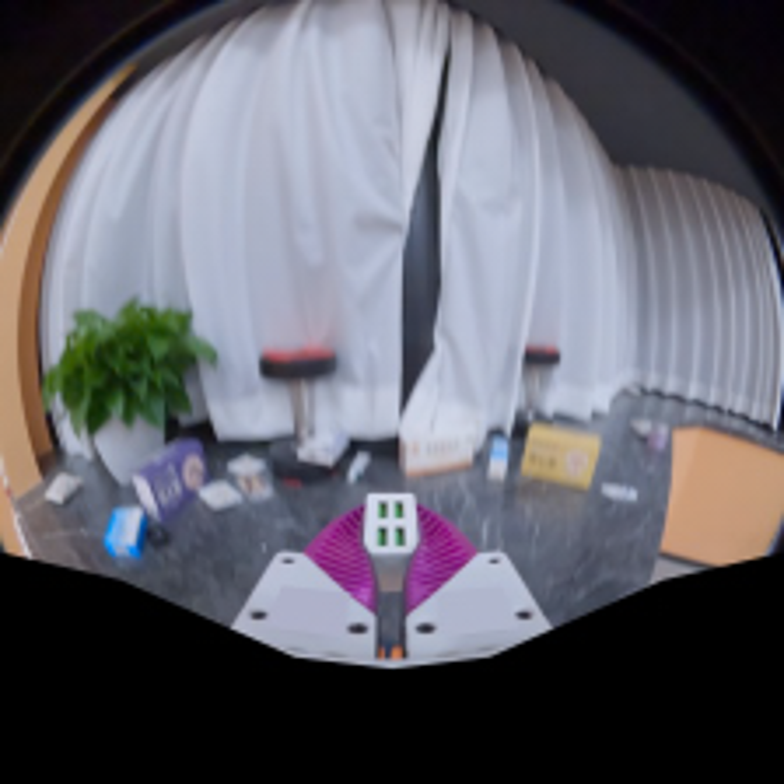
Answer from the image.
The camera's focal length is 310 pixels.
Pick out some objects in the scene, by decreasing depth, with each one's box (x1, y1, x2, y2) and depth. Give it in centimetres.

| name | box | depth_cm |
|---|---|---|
| red and black stool | [522, 346, 560, 430] | 78.3 |
| white plastic packet | [228, 455, 266, 476] | 65.9 |
| cardboard box | [399, 430, 476, 476] | 65.7 |
| yellow box | [522, 424, 602, 490] | 59.5 |
| white plastic packet | [234, 472, 273, 504] | 56.2 |
| red and black stool | [259, 346, 336, 483] | 55.8 |
| white curtain | [402, 14, 542, 448] | 53.4 |
| white plastic packet | [602, 483, 637, 504] | 51.8 |
| white plastic packet | [200, 480, 242, 511] | 51.2 |
| purple box | [133, 438, 210, 522] | 42.0 |

